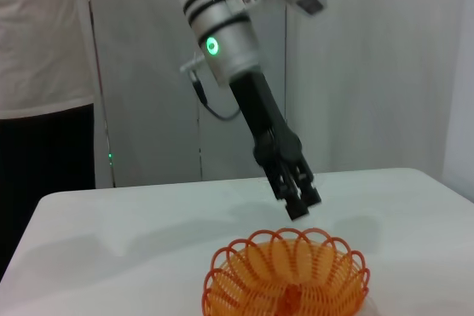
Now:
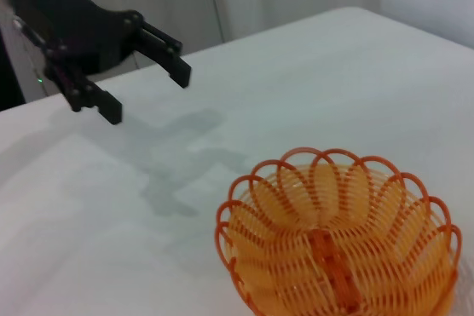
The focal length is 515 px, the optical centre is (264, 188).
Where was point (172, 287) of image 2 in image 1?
out of view
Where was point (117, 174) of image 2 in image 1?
[166, 273]
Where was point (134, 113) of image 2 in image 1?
[194, 221]
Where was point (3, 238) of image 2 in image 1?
[50, 308]
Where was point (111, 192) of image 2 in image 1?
[157, 290]
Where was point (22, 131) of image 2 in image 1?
[92, 214]
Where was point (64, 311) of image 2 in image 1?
out of view
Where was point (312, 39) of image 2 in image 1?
[370, 193]
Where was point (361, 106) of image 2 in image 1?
[406, 266]
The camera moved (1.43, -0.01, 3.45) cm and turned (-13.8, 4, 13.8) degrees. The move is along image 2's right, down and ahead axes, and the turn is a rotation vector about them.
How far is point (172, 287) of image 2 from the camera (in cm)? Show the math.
Same point in image 1: out of view, so can't triangulate
Estimated depth ≈ 38.8 cm
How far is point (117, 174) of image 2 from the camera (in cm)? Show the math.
Same point in image 1: (166, 273)
Lens distortion: small
Corrected for the turn = (166, 273) rotated by (13.8, -4, -13.8) degrees = (139, 175)
Disparity in x = 139 − 117 = 22 px
Pixels from centre = 139 − 264 = -125 px
Depth = (focal length × move right − pixels from centre × move ahead) / disparity = (515 × 1.43 − (-125) × 3.45) / 22 = (736.45 − (-431.25)) / 22 = 1167.7 / 22 = 53.1 cm
